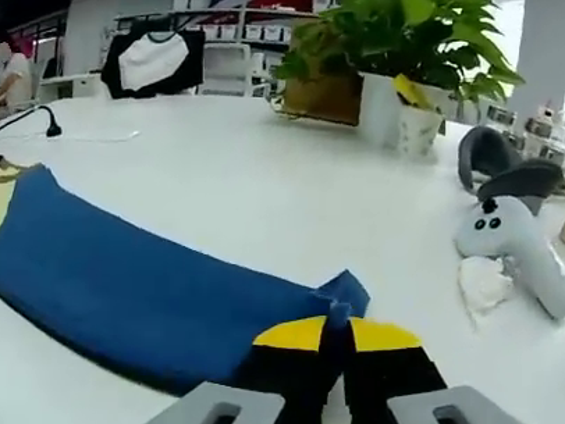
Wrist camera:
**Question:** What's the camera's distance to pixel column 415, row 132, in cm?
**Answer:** Maybe 41.6 cm.

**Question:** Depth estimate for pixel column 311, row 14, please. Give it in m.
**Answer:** Roughly 4.054 m from the viewpoint.

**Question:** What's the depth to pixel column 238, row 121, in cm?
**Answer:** 59.7 cm.

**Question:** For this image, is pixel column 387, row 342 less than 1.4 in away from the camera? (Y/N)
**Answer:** N

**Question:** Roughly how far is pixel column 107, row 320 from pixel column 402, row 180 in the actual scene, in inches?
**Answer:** Somewhere around 13.9 in.

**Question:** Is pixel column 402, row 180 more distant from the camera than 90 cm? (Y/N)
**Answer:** N

